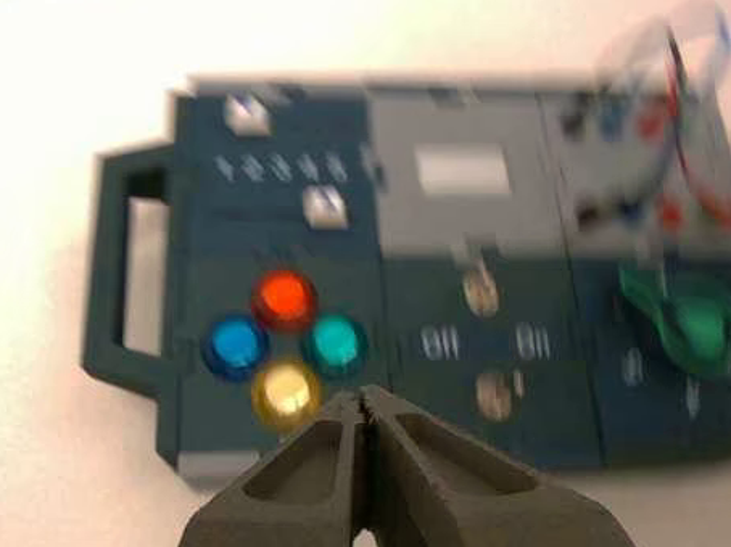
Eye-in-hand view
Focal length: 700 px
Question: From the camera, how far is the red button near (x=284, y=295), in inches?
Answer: 13.2 inches

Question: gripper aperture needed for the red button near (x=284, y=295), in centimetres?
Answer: 3.0 centimetres

